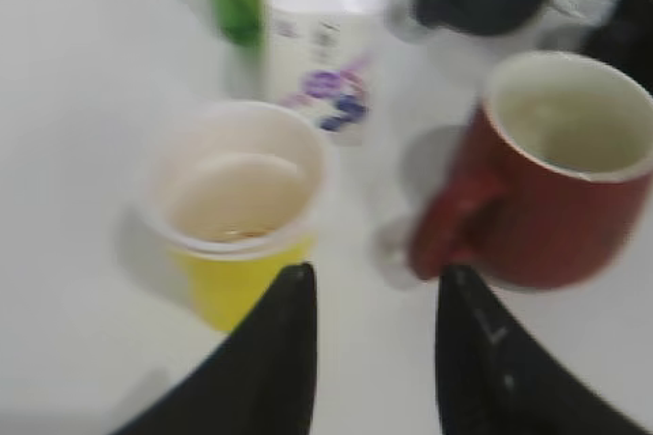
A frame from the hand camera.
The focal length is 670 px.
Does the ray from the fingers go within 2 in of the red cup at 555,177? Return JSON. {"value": false}
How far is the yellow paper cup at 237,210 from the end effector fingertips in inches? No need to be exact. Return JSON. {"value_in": 7}
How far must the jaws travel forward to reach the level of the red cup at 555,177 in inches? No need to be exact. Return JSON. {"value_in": 5}
